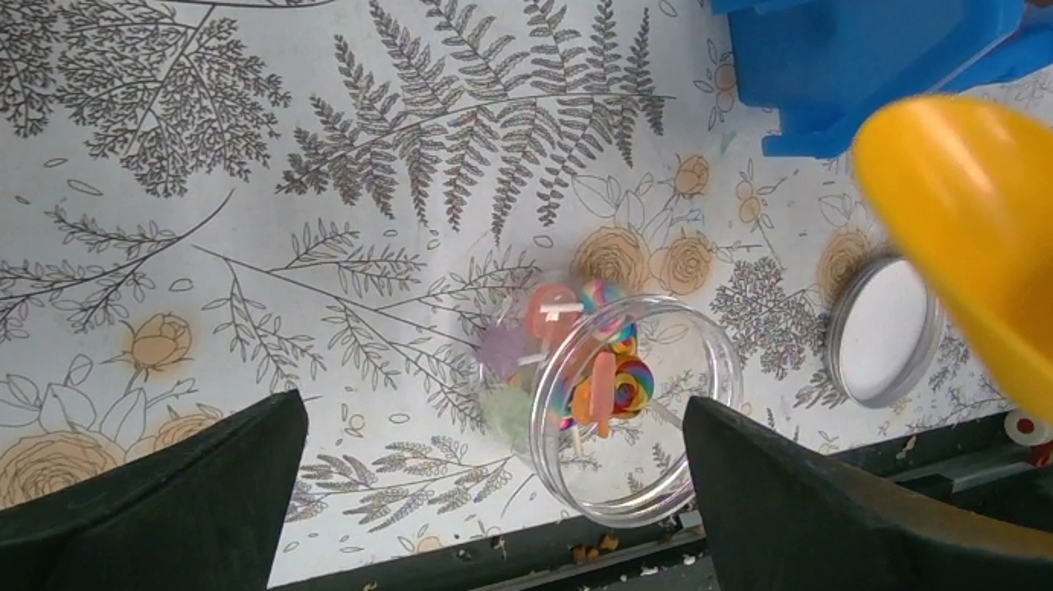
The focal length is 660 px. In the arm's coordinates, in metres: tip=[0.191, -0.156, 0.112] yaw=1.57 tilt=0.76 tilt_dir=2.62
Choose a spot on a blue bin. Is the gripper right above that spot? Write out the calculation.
Blue bin: at (864, 31)
Spot straight below the gripper: (370, 319)
Gap right in the picture ≈ 0.151 m
Gap up in the picture ≈ 0.100 m
Picture right, in the arm's axes = (cos(yaw), sin(yaw)) = (cos(1.57), sin(1.57)) = (0.001, 1.000)
Picture up, in the arm's axes = (-sin(yaw), cos(yaw)) = (-1.000, 0.001)
Move = gap right × picture right + gap up × picture up = 0.151 × (0.001, 1.000) + 0.100 × (-1.000, 0.001) = (-0.100, 0.151) m
Goal = tip + move = (0.191, -0.156) + (-0.100, 0.151) = (0.091, -0.005) m
Length of the move = √((-0.100)² + 0.151²) = 0.181 m
Lined up (within 0.02 m)? 0.181 ≥ 0.02, so no
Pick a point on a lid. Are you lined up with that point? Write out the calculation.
Lid: at (887, 317)
Spot straight below the gripper: (370, 319)
Gap right in the picture ≈ 0.291 m
Gap up in the picture ≈ -0.024 m
Picture right, in the arm's axes = (cos(yaw), sin(yaw)) = (cos(1.57), sin(1.57)) = (0.001, 1.000)
Picture up, in the arm's axes = (-sin(yaw), cos(yaw)) = (-1.000, 0.001)
Move = gap right × picture right + gap up × picture up = 0.291 × (0.001, 1.000) + (-0.024) × (-1.000, 0.001) = (0.024, 0.291) m
Goal = tip + move = (0.191, -0.156) + (0.024, 0.291) = (0.215, 0.135) m
Length of the move = √(0.024² + 0.291²) = 0.292 m
Lined up (within 0.02 m)? 0.292 ≥ 0.02, so no
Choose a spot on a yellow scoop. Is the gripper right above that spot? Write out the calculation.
Yellow scoop: at (1009, 214)
Spot straight below the gripper: (370, 319)
Gap right in the picture ≈ 0.162 m
Gap up in the picture ≈ 0.042 m
Picture right, in the arm's axes = (cos(yaw), sin(yaw)) = (cos(1.57), sin(1.57)) = (0.001, 1.000)
Picture up, in the arm's axes = (-sin(yaw), cos(yaw)) = (-1.000, 0.001)
Move = gap right × picture right + gap up × picture up = 0.162 × (0.001, 1.000) + 0.042 × (-1.000, 0.001) = (-0.042, 0.162) m
Goal = tip + move = (0.191, -0.156) + (-0.042, 0.162) = (0.149, 0.006) m
Length of the move = √((-0.042)² + 0.162²) = 0.167 m
Lined up (within 0.02 m)? 0.167 ≥ 0.02, so no
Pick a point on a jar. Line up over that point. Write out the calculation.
Jar: at (610, 462)
Spot straight below the gripper: (370, 319)
Gap right in the picture ≈ 0.111 m
Gap up in the picture ≈ -0.078 m
Picture right, in the arm's axes = (cos(yaw), sin(yaw)) = (cos(1.57), sin(1.57)) = (0.001, 1.000)
Picture up, in the arm's axes = (-sin(yaw), cos(yaw)) = (-1.000, 0.001)
Move = gap right × picture right + gap up × picture up = 0.111 × (0.001, 1.000) + (-0.078) × (-1.000, 0.001) = (0.078, 0.111) m
Goal = tip + move = (0.191, -0.156) + (0.078, 0.111) = (0.269, -0.045) m
Length of the move = √(0.078² + 0.111²) = 0.136 m
Lined up before moving (within 0.02 m)? 0.136 ≥ 0.02, so no
